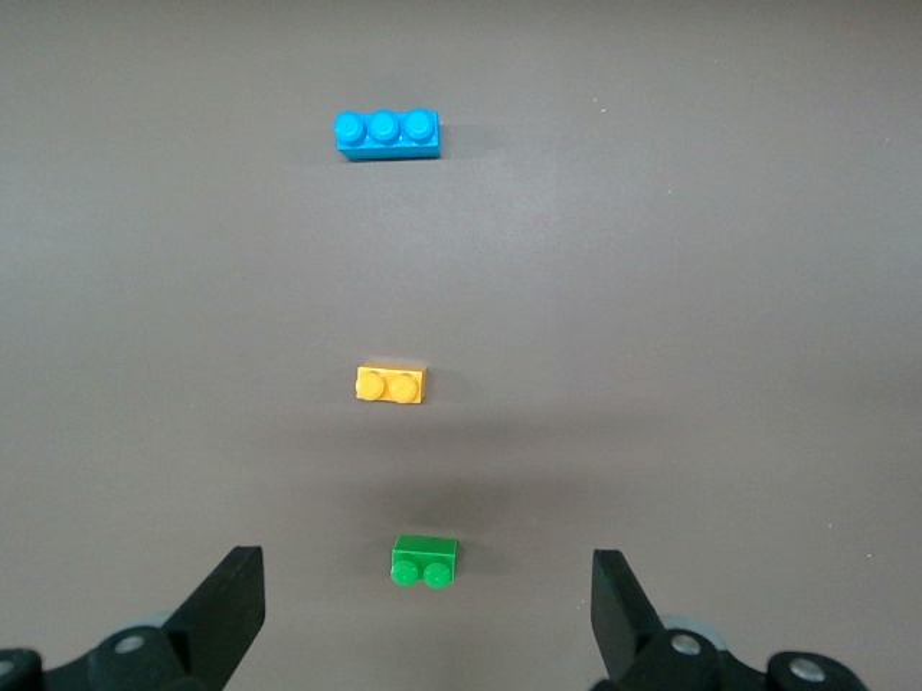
> Is the yellow block near <379, 382> misaligned with the gripper's pointing axis by more than 3.6 cm? Yes or no?
yes
> Would reaching the green two-stud brick near <421, 557> require the gripper fingertips to move farther than 60 cm in a straight line? Yes or no?
no
> If you had to move the blue three-stud brick near <379, 136> by hand to line it up with the gripper, which sideways direction in the image would you move it?
right
> Going by the picture alone, is the blue three-stud brick near <379, 136> up or down from the yellow block near <379, 382>? One word.
up
> In the direction the gripper is pointing, would moving 58 cm leave the fingertips short of the blue three-stud brick near <379, 136>? Yes or no?
no
